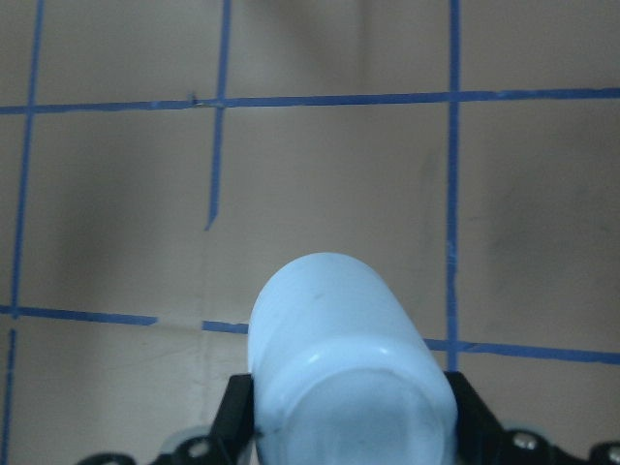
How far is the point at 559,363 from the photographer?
399 millimetres

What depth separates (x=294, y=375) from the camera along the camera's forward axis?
12.3 cm

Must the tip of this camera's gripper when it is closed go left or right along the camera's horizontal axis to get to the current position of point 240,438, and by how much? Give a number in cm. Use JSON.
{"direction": "left", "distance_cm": 3.1}

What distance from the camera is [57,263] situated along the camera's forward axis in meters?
0.517

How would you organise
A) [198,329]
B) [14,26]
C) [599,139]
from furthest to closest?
[14,26], [198,329], [599,139]

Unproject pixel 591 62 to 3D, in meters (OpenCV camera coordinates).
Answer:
(0.257, -0.157, 0.412)

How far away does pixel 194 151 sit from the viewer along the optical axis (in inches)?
19.32

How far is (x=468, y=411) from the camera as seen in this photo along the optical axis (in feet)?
0.411

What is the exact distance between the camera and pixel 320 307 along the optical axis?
0.480ft

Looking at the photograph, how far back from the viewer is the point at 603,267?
39.8cm

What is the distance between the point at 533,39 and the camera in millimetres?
424

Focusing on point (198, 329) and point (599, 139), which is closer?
point (599, 139)

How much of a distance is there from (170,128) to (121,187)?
0.087 meters

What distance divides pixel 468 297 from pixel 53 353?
454mm

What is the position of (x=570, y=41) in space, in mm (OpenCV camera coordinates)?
(240, -178, 417)

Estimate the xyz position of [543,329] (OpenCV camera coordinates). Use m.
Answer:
(0.208, 0.087, 0.404)

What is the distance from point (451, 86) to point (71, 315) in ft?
1.561

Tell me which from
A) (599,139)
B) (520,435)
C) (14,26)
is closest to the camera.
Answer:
(520,435)

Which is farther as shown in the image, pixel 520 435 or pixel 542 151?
pixel 542 151

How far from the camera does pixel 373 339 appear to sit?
0.125 m

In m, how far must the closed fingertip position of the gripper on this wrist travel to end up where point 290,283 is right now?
0.045

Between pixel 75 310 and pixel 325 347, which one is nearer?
pixel 325 347

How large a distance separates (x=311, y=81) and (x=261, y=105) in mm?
58

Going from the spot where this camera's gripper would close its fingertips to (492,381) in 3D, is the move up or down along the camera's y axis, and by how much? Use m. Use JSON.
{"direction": "down", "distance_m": 0.078}

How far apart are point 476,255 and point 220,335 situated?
26.7 centimetres

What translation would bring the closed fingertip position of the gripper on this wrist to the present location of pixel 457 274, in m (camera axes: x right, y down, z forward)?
(0.125, -0.018, 0.263)

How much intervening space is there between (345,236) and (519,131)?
191mm
